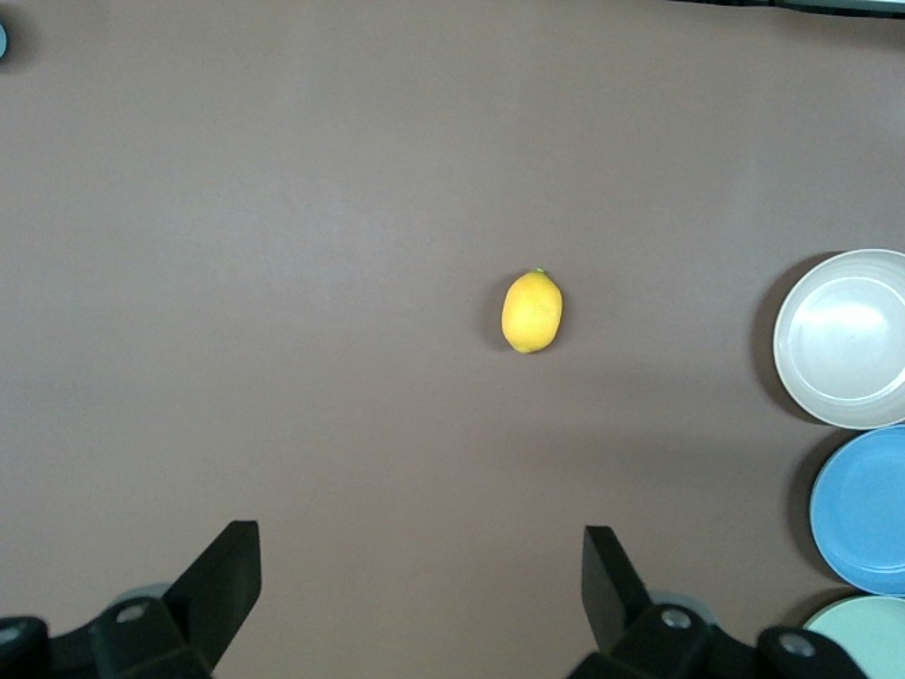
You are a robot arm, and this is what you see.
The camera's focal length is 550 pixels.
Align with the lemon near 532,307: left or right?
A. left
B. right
B
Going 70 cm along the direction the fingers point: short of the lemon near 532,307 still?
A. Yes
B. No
B
